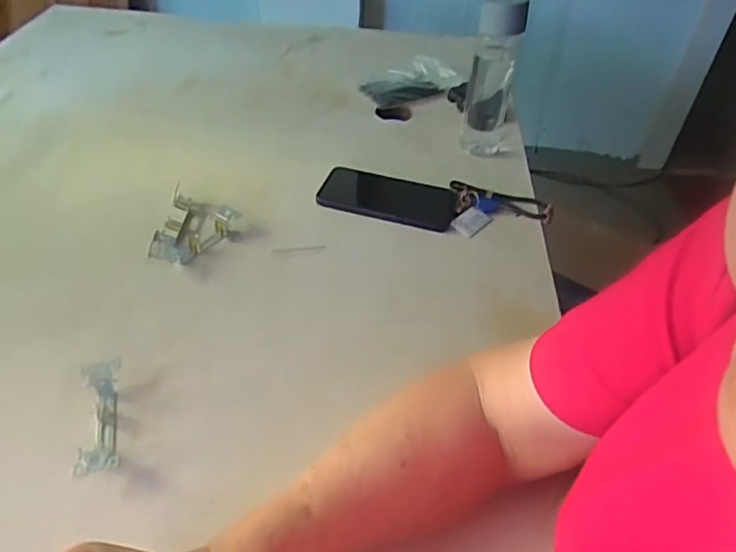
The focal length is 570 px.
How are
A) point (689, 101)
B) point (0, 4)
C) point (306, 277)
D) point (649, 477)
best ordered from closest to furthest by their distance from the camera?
point (649, 477)
point (306, 277)
point (0, 4)
point (689, 101)

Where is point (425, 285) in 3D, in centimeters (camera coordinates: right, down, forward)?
(6.4, 1.1, 62.9)

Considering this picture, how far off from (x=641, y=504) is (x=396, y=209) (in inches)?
18.40

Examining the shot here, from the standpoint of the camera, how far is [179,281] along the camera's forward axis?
1.935 feet

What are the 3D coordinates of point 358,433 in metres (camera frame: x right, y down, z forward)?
(-0.006, 0.107, 0.382)

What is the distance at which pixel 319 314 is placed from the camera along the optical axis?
612 mm

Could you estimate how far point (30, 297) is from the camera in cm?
56.8

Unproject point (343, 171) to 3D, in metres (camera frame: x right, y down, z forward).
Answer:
(-0.033, -0.139, 0.752)

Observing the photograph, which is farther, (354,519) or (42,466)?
(42,466)

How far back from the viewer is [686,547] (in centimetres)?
24.8

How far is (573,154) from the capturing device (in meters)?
2.302

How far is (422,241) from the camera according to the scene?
0.670m

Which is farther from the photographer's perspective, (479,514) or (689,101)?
(689,101)

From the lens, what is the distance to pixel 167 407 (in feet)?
1.614

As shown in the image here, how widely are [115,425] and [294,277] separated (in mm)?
240

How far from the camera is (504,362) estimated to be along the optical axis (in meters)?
0.404

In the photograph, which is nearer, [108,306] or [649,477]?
[649,477]

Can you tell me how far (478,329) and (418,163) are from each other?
11.84 inches

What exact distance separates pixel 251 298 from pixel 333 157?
0.910ft

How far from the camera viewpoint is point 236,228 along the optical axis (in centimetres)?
65.5

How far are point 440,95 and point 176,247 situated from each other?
535mm

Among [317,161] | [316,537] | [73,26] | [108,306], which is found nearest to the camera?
[316,537]

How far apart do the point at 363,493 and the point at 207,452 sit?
168 millimetres
